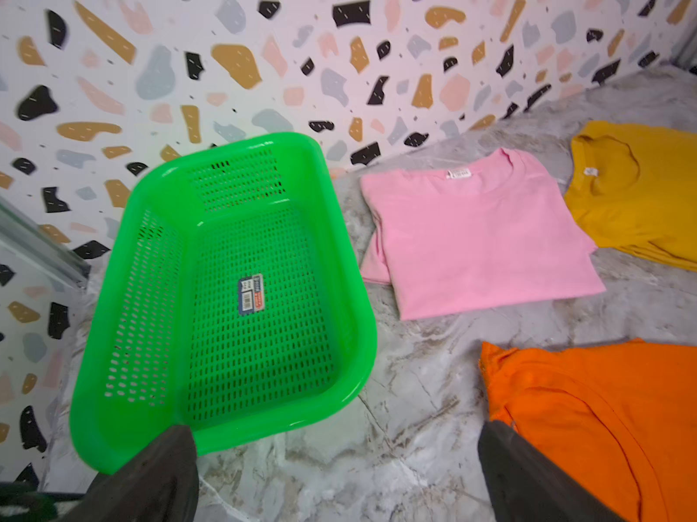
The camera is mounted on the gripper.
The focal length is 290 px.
In camera coordinates, the green basket at (359, 316) has a depth of 25.5 cm.
The distance from the camera to the spot at pixel (583, 75) comes out to 59.4 cm.
The distance from the camera to the spot at pixel (18, 199) is 38.6 cm.
Seen from the camera, the spot at pixel (461, 25) lies at a depth of 44.3 cm.
